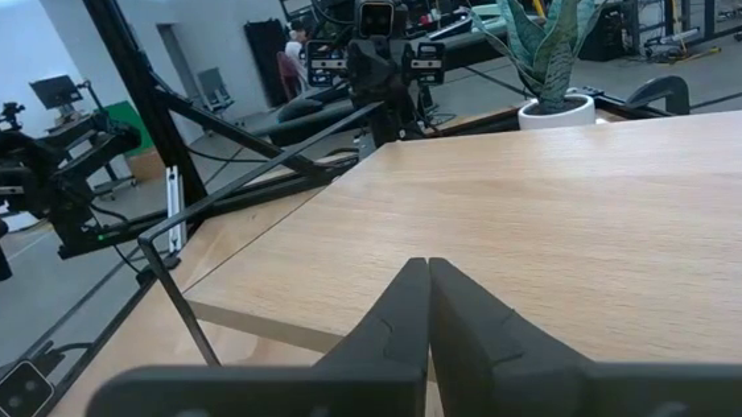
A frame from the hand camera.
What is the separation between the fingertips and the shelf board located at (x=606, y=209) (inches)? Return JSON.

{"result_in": 3.8}

